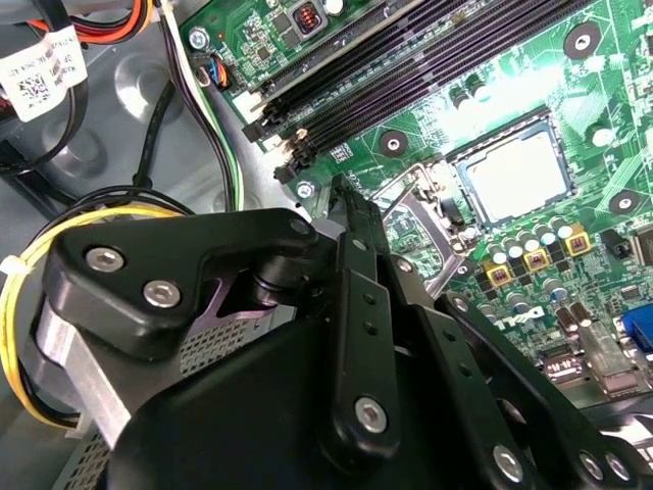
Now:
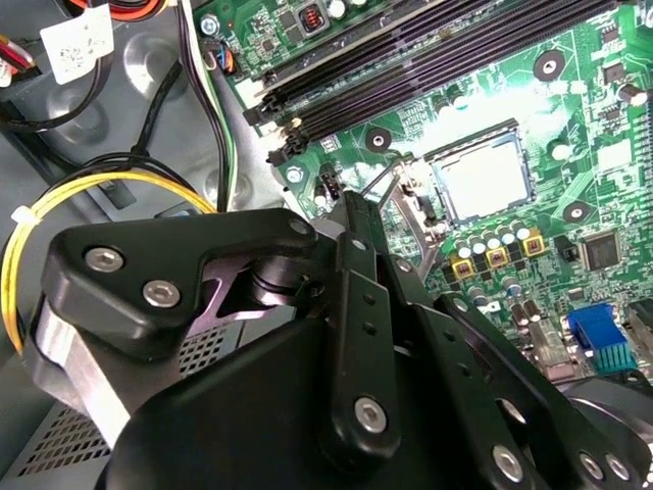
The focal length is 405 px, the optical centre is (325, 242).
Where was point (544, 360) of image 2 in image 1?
[600, 370]
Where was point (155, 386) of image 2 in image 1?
on the gripper
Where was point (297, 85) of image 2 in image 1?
[298, 93]
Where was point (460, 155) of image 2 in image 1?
[486, 152]
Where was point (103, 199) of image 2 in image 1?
hidden
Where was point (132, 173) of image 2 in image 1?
[126, 207]
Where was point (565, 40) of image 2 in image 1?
[599, 9]
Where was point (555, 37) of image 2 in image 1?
[587, 7]
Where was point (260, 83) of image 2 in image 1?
[258, 95]
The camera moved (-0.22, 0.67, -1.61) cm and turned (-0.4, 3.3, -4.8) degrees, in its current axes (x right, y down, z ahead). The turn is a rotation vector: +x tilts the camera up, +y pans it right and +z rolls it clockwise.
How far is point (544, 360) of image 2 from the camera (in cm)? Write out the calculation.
Same point in image 1: (600, 370)
Lens distortion: small
Corrected for the turn = (600, 370) rotated by (0.4, -3.3, 4.8) degrees = (556, 383)
Parallax in y = 383 - 360 = 23 px
Pixels from centre = 383 - 242 = 141 px
Depth = (focal length * move down - pixels from centre * move ahead) / parallax = (405 * 0.67 - 141 * (-1.61)) / 23 = (271.35 - (-227.01)) / 23 = 498.36 / 23 = 21.7 cm
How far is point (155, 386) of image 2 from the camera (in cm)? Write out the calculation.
Same point in image 1: it moves with the camera, so can't triangulate
Depth by eye ~ 6.8 cm
